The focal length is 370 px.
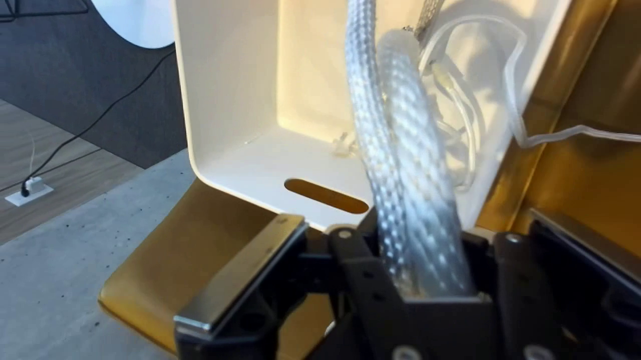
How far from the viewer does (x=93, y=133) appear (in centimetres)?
195.4

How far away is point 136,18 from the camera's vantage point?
4.909ft

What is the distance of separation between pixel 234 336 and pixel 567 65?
1.254 feet

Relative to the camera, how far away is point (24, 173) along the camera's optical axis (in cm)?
167.5

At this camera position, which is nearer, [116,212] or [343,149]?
[343,149]

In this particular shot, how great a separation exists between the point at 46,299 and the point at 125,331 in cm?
12.9

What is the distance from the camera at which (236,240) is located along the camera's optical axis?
452 mm

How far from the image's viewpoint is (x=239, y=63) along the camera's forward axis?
1.340 feet

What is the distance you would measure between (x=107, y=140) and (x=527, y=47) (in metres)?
2.061

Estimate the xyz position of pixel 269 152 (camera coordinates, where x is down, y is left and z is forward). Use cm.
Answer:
(-3.5, 6.4, 47.0)

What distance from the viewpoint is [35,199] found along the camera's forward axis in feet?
5.092

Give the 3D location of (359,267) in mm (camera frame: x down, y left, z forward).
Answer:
(24, -11, 102)

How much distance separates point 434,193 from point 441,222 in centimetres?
1.1

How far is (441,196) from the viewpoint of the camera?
0.459 ft

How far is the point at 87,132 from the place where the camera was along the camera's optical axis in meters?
1.985

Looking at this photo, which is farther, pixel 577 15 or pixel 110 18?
pixel 110 18

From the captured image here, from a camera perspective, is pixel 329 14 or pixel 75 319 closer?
pixel 329 14
